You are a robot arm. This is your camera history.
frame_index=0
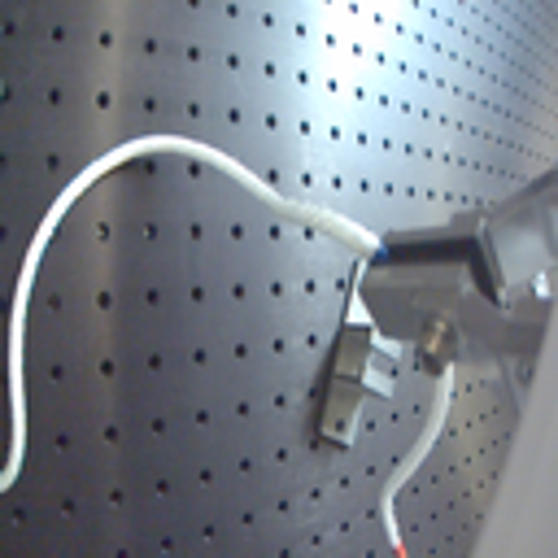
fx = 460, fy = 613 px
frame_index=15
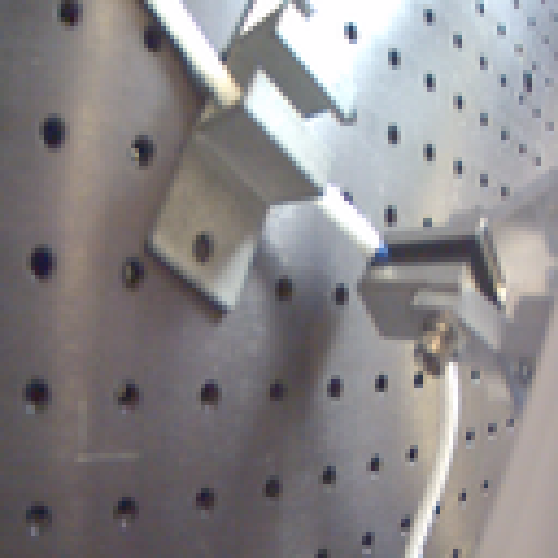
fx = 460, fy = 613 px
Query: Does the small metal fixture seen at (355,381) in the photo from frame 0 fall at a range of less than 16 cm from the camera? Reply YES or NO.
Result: NO.
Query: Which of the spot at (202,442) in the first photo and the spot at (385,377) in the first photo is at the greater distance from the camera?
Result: The spot at (385,377) in the first photo.
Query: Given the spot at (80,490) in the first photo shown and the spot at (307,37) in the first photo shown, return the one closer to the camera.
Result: The spot at (80,490) in the first photo shown.
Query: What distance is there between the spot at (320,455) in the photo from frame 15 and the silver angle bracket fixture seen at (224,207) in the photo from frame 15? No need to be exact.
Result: 7 cm.
